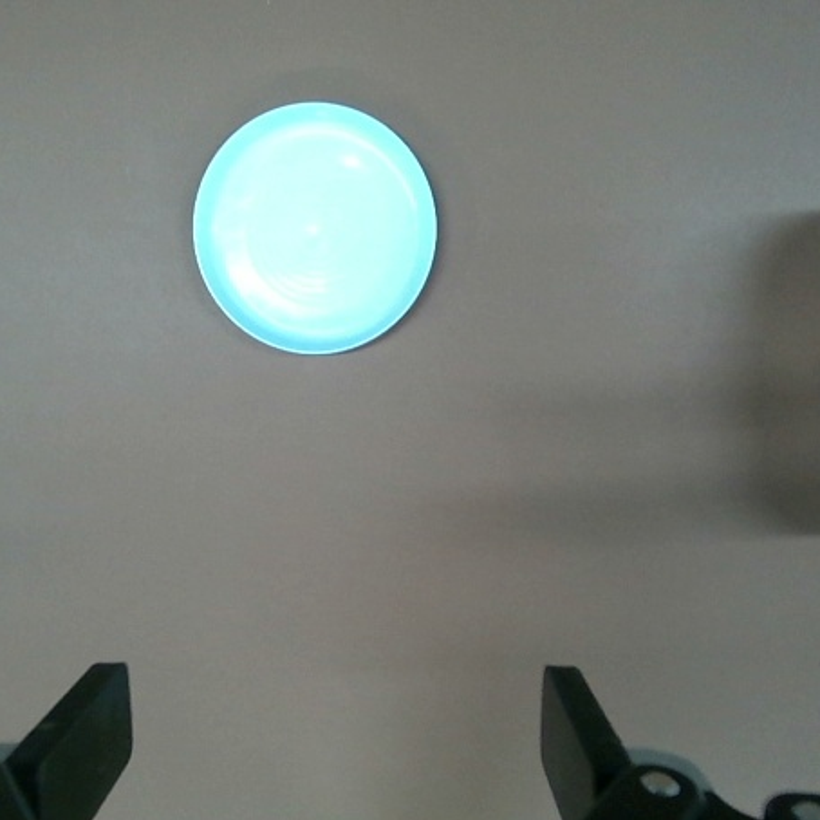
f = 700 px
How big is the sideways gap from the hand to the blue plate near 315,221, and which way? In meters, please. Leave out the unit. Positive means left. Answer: 0.041
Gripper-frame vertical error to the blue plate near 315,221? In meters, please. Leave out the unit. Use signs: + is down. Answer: -0.200
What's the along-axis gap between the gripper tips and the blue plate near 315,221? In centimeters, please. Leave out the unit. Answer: 40.0
